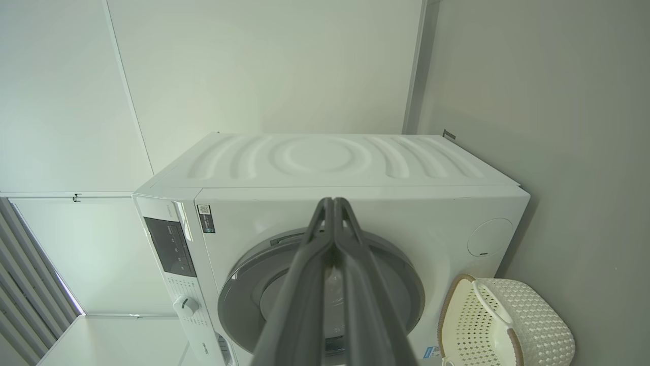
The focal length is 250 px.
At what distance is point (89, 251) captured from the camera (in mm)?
1127

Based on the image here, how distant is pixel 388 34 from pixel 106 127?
3.516 ft

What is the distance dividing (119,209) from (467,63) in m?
1.384

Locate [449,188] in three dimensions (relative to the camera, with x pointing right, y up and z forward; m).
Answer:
(0.231, -0.013, 0.462)

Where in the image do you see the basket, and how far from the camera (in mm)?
(538, 305), 431 mm

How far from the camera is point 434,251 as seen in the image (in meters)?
0.512

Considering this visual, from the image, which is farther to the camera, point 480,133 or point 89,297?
point 89,297

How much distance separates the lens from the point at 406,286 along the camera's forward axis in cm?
51.7

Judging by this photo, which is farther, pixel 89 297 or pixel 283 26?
pixel 89 297

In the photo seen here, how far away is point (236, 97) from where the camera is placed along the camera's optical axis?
90.7cm

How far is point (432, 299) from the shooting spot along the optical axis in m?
0.590

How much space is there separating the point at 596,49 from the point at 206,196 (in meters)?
0.664

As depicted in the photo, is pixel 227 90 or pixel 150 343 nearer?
pixel 227 90

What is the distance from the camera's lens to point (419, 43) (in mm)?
937

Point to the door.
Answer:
[244, 284]

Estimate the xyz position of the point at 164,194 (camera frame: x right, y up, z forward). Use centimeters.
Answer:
(-25.7, -2.1, 40.1)

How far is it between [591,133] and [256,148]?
605 millimetres

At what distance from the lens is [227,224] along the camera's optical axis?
430mm

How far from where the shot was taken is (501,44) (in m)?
0.562
